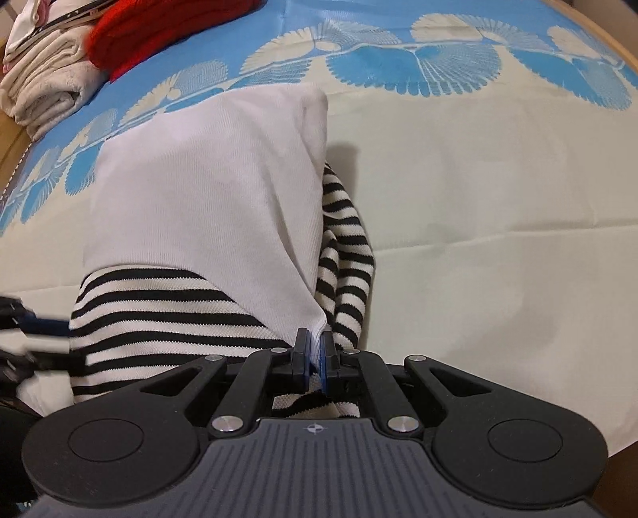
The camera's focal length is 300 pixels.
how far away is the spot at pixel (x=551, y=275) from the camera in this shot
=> 178 millimetres.
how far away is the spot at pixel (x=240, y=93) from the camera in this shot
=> 179 millimetres.
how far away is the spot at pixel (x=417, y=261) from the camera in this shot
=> 213 millimetres.
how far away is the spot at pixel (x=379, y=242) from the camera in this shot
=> 228 millimetres.
